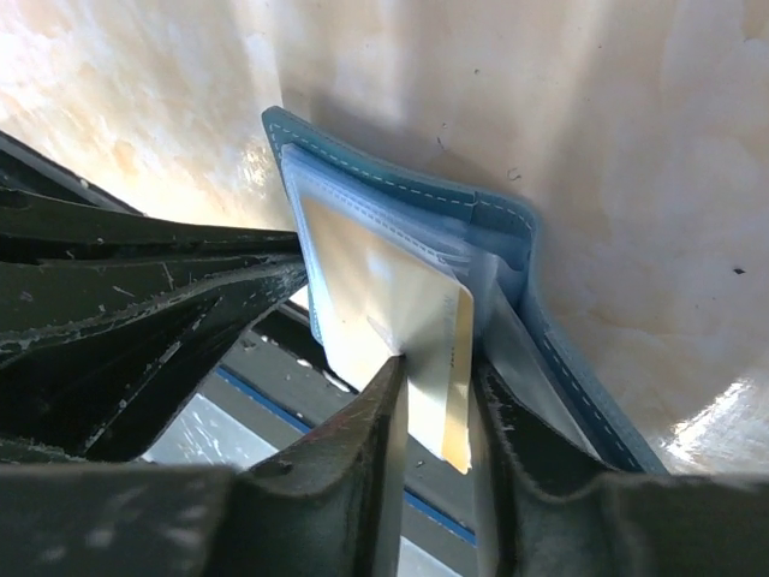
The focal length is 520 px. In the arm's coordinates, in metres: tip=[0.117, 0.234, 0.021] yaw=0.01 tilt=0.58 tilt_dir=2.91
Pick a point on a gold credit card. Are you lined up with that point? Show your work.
Gold credit card: pixel (398, 311)
Where the gripper would land: (439, 363)
Offset right in the picture: about -0.008 m
Offset up in the picture: about 0.023 m
Picture right, in the arm's axes = (cos(yaw), sin(yaw)) = (cos(0.01), sin(0.01)) = (1.000, 0.010)
Picture up, in the arm's axes = (-sin(yaw), cos(yaw)) = (-0.010, 1.000)
Move = offset right * picture right + offset up * picture up = -0.008 * (1.000, 0.010) + 0.023 * (-0.010, 1.000) = (-0.008, 0.023) m
New position = tip + move = (0.117, 0.234) + (-0.008, 0.023) = (0.109, 0.257) m
Length of the move = sqrt((-0.008)^2 + 0.023^2) = 0.024 m
Lined up (within 0.02 m)? 0.024 >= 0.02, so no
